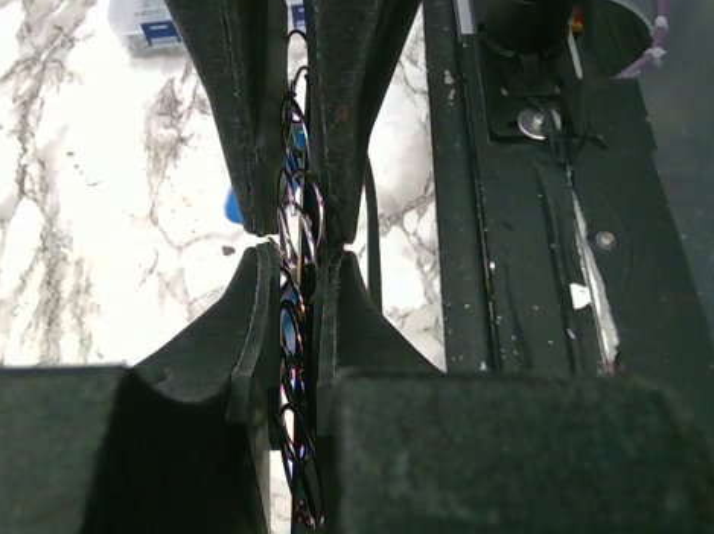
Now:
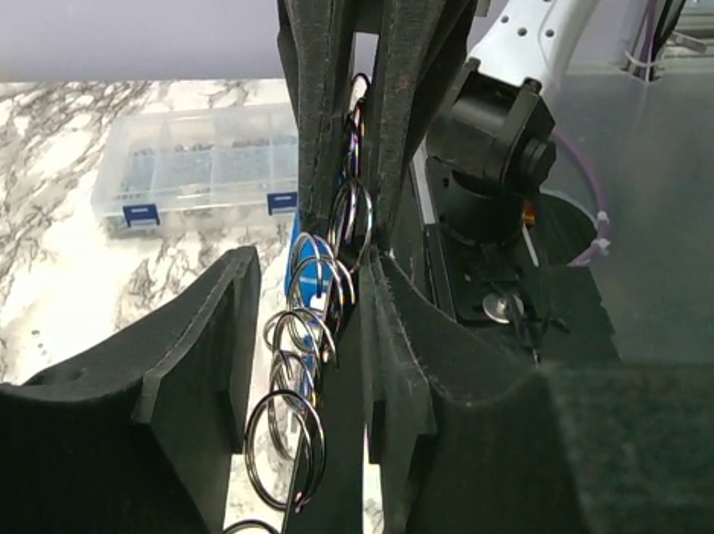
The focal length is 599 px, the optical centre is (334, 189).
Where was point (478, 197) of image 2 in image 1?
[521, 2]
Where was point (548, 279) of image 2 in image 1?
[591, 92]
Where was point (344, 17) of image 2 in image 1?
moved
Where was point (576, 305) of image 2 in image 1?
[619, 119]
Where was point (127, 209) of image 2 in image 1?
[145, 26]
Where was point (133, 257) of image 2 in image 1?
[158, 77]
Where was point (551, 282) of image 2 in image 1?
[594, 95]
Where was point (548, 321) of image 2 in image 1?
[586, 137]
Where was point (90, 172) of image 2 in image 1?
out of view
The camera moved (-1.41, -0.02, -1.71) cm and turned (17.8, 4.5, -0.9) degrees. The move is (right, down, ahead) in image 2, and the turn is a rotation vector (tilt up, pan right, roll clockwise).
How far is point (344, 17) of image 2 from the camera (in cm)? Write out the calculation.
Same point in image 1: it moved, so can't triangulate
Depth: about 14.0 cm
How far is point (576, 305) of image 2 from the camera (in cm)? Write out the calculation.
Same point in image 1: (619, 119)
Lens distortion: small
Without the rotation = (619, 119) rotated by (-17.8, -4.5, 0.9) degrees = (566, 310)
Disparity in x = 566 - 576 = -10 px
Pixels from centre = 566 - 334 = 232 px
Depth = (focal length * move right - pixels from centre * move ahead) / disparity = (599 * (-1.41) - 232 * (-1.71)) / (-10) = (-844.59 - (-396.72)) / (-10) = -447.87 / (-10) = 44.8 cm
